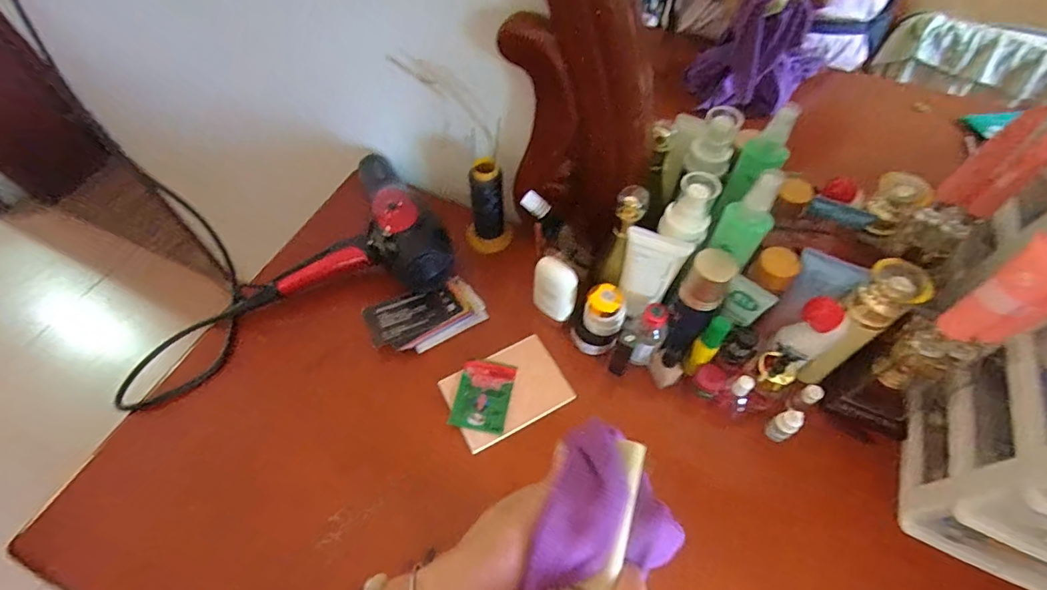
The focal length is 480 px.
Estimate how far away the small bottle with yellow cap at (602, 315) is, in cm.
52.0
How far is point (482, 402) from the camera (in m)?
0.513
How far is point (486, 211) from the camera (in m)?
0.565
